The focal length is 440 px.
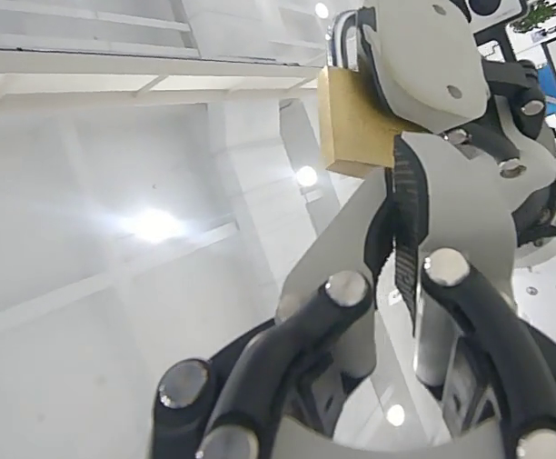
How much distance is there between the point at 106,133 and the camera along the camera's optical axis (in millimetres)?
4776

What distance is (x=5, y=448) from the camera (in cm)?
406.5

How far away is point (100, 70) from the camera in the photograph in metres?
4.349

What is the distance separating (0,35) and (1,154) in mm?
1219

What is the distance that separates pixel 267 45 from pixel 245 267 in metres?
2.852

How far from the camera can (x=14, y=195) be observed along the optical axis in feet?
14.127

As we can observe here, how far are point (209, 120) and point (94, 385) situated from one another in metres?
2.916

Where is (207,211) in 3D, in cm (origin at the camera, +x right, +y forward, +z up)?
(-75.5, 527.2, 23.5)

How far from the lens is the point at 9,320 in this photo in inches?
164.30

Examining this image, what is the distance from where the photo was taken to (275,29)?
18.614 feet

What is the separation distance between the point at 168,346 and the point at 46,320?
1.214 metres

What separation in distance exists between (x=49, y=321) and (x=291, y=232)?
2553 millimetres

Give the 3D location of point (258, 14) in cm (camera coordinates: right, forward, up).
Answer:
(-26.0, 555.8, 283.2)

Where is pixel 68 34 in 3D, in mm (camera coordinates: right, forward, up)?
(-2208, 4804, 2062)

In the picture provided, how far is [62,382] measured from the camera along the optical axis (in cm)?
430.3

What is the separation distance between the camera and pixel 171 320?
5.048 m

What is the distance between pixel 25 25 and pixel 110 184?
1817 mm

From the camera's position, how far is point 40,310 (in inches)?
170.22
